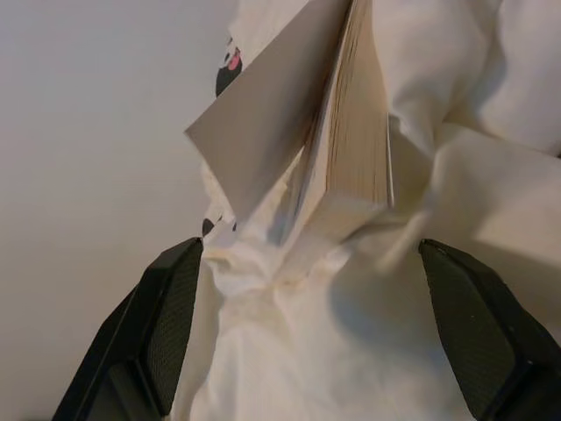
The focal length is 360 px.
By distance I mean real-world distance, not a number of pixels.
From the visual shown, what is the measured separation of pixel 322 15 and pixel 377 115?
3.8cm

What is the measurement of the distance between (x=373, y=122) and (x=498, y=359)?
0.07 meters

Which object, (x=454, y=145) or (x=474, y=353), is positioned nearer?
(x=474, y=353)

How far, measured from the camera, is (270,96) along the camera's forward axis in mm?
124

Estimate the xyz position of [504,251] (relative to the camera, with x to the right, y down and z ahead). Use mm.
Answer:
(69, 14, 109)

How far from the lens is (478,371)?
80 mm

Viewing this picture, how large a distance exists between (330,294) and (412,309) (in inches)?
1.10

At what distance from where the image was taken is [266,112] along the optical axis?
128mm

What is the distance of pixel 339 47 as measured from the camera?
122mm

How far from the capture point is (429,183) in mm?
114

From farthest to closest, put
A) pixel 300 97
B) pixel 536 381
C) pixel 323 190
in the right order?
pixel 300 97, pixel 323 190, pixel 536 381

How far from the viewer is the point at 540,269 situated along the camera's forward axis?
0.10m

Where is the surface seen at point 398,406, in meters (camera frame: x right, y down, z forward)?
(0.036, 0.060, 0.106)

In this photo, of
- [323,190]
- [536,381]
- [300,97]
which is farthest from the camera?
[300,97]

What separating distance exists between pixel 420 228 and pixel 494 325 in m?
0.04

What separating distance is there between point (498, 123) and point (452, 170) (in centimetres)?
2.7

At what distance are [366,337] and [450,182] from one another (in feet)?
0.19

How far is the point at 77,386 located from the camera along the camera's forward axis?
64 mm

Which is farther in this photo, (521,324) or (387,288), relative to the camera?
(387,288)

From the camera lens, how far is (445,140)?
0.12m

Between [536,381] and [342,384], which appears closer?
[536,381]

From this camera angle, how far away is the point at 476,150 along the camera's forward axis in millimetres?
120

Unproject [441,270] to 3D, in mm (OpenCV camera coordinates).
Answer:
(44, 18, 97)
